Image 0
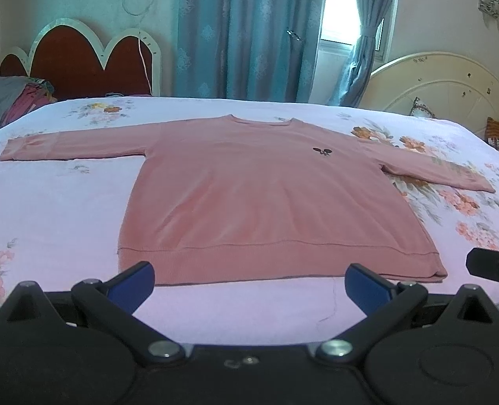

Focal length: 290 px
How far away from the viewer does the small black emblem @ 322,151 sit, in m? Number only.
0.647
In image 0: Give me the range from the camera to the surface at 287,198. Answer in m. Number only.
0.462
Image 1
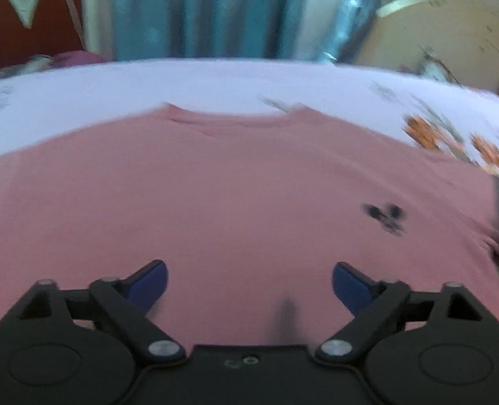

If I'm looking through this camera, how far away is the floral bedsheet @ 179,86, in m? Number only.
0.419
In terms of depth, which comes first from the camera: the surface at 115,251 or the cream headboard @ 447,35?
surface at 115,251
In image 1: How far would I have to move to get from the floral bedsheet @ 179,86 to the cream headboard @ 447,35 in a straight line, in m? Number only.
1.588
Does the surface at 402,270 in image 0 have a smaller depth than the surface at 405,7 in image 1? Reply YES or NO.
YES
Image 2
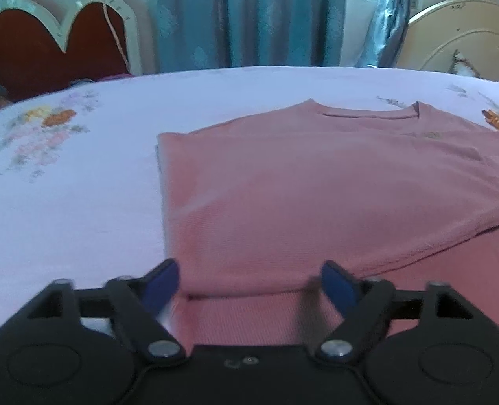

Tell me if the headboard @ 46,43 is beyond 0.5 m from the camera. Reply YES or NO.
YES
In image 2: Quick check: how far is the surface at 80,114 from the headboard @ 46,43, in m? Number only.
1.171
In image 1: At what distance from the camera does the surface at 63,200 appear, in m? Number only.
0.237
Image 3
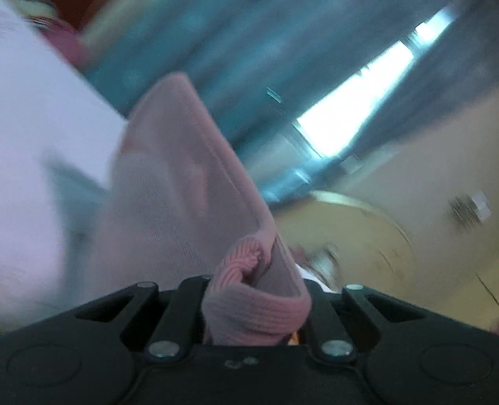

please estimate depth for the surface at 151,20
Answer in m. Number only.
1.000
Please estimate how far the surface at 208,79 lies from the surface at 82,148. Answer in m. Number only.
0.973
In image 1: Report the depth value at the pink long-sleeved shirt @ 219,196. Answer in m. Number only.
0.264
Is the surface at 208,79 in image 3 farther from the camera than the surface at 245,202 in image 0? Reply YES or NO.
YES
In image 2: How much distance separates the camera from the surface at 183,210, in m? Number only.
0.207
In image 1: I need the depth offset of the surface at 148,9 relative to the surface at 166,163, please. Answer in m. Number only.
0.702
